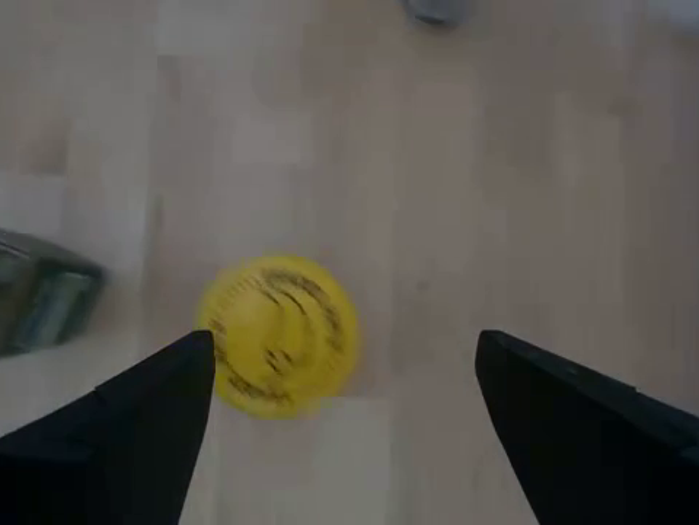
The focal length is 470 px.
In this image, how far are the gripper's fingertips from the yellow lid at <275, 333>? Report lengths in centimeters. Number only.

3.1

